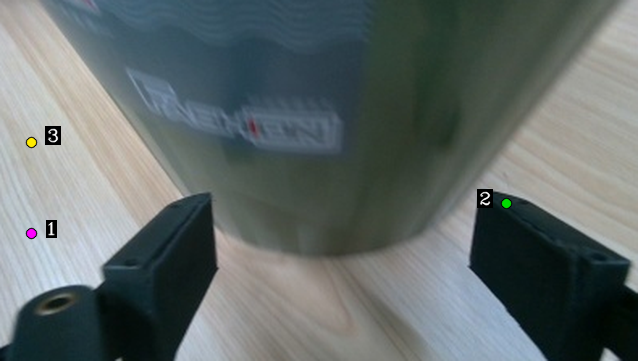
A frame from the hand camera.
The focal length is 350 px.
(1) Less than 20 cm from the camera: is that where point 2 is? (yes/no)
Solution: yes
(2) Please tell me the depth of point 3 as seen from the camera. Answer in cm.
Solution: about 17.7 cm
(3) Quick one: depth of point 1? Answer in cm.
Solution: about 14.5 cm
